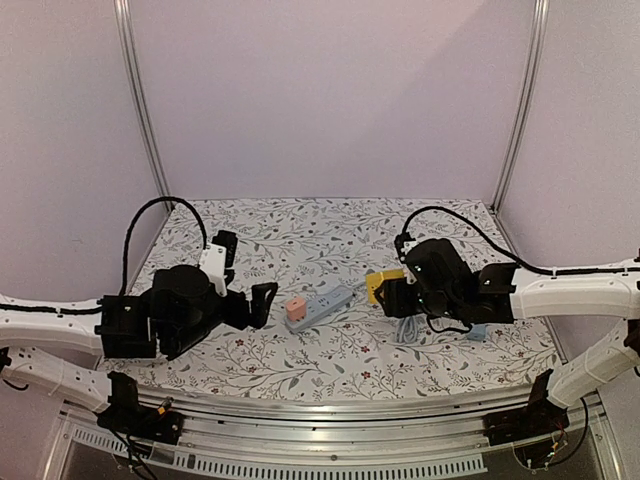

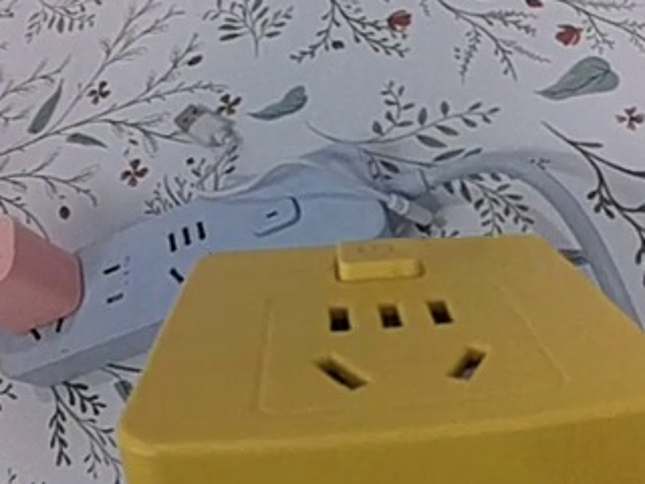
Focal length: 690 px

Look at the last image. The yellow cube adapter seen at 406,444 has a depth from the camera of 6 centimeters.
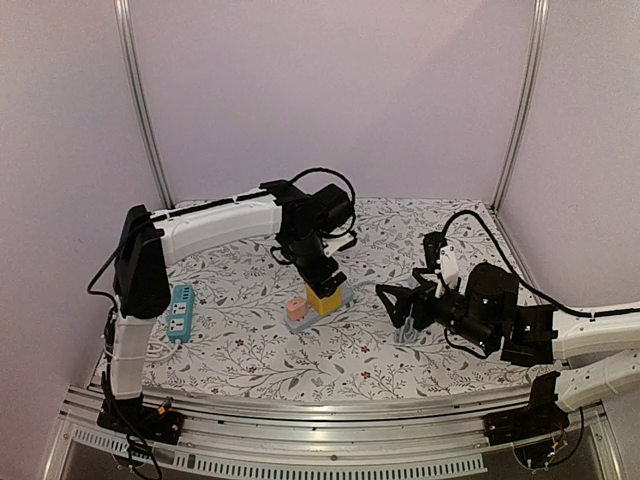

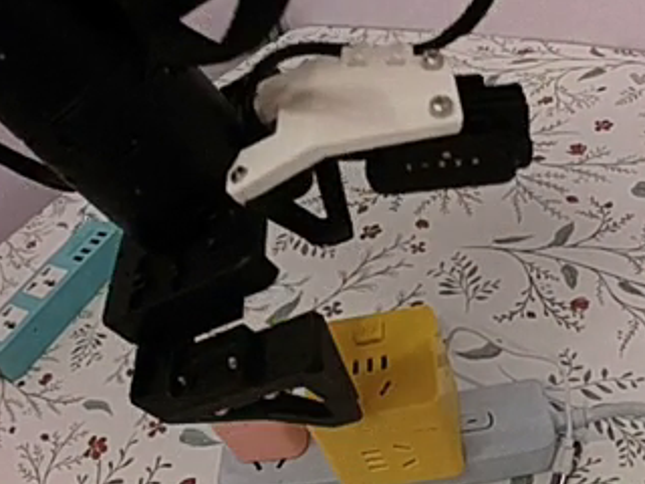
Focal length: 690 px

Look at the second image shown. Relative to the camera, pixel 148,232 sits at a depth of 27 centimeters.
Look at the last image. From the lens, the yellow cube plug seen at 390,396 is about 28 centimeters away.
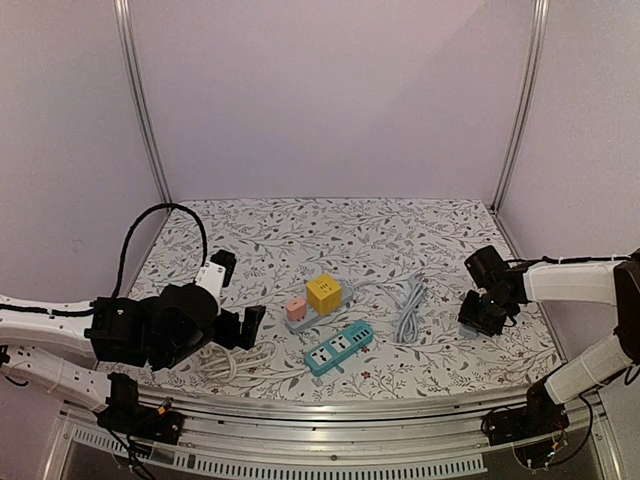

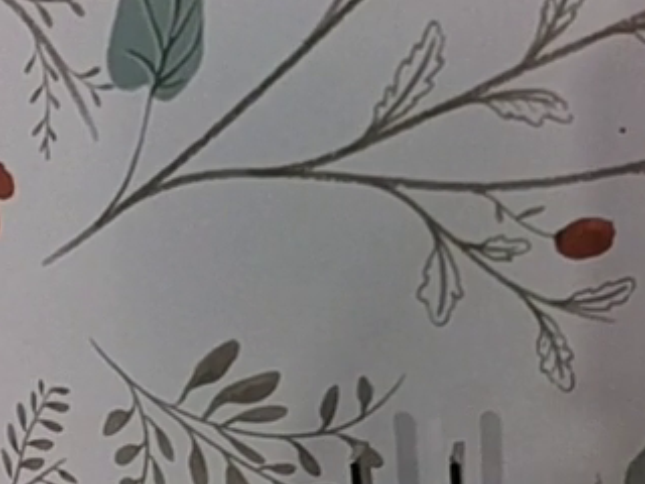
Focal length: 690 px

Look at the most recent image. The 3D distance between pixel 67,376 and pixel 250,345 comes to 4 centimeters.
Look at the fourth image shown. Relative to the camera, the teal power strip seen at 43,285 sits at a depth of 54 centimeters.
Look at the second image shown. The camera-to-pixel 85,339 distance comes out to 26 centimeters.
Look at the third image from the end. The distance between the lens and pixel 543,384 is 33 centimeters.
